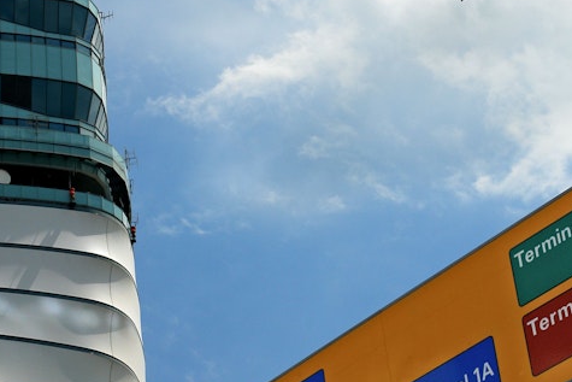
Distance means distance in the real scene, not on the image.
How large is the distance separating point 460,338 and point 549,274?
48.0 inches

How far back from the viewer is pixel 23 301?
243 ft

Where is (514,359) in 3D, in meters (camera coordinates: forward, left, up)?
(13.62, -2.21, -1.64)

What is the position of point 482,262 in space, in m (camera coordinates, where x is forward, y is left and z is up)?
(14.39, -2.01, -0.73)

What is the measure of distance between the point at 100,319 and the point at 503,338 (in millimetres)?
63445

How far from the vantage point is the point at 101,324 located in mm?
75664

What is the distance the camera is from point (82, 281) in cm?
7685

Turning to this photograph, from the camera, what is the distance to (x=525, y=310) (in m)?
13.7

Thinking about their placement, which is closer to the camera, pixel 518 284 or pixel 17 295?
pixel 518 284

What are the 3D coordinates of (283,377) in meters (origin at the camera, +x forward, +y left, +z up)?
(15.89, 0.03, -2.14)

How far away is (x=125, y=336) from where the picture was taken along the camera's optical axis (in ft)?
252

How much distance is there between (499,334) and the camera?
13.9 metres

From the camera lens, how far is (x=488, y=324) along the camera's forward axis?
14.1m

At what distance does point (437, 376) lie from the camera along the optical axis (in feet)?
46.8

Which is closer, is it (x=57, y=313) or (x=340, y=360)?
(x=340, y=360)

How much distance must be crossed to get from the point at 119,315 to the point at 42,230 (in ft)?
21.4

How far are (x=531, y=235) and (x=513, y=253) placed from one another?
0.87 ft

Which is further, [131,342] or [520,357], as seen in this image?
[131,342]

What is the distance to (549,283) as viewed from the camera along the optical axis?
13.6 m

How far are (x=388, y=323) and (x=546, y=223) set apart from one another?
2177 mm

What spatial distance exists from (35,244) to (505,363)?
214ft
